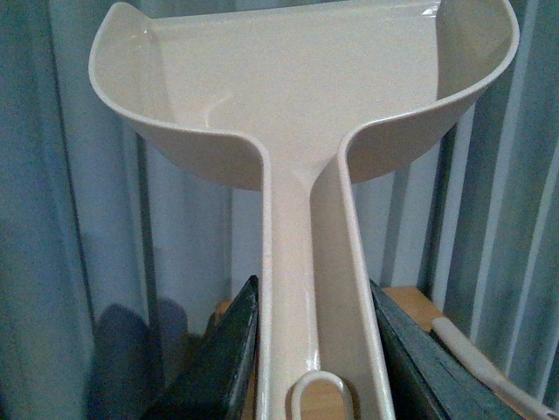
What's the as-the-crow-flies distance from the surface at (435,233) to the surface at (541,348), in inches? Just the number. 18.9
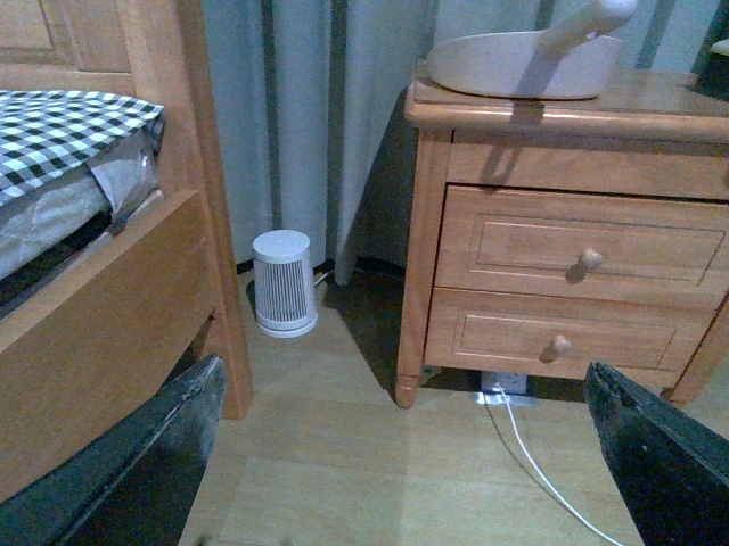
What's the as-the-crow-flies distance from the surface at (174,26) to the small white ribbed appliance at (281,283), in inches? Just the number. 20.5
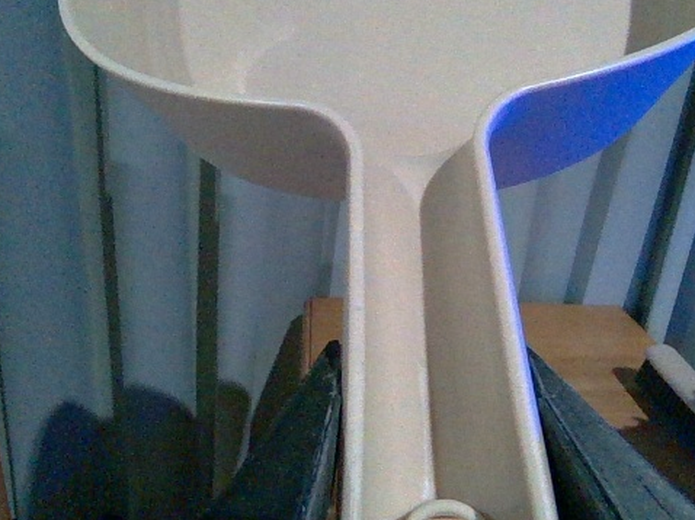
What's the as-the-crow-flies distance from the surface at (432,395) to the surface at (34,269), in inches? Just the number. 30.9
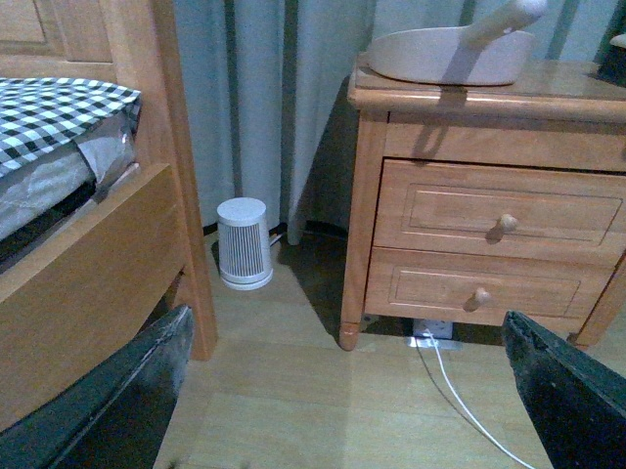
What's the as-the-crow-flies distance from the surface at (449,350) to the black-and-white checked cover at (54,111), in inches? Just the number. 28.9
